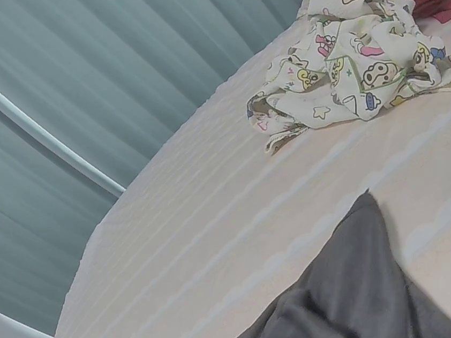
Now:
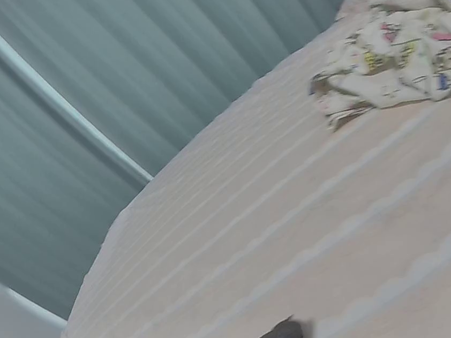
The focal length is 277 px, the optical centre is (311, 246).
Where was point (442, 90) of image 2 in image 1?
[370, 110]
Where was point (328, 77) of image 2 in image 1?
[266, 97]
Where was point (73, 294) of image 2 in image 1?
[57, 310]
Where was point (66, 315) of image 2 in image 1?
[52, 331]
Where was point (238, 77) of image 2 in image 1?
[204, 82]
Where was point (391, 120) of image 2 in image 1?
[322, 144]
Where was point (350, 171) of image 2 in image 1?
[280, 202]
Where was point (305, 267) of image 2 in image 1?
[235, 303]
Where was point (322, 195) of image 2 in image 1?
[254, 227]
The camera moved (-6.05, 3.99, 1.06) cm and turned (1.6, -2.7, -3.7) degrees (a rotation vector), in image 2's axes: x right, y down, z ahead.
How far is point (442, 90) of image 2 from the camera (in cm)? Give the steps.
Same point in image 1: (370, 110)
Lens distortion: too large to triangulate
Depth by eye ~ 26.5 cm
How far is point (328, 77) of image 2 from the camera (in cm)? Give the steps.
Same point in image 1: (266, 97)
Lens distortion: too large to triangulate
Depth by eye ~ 36.6 cm
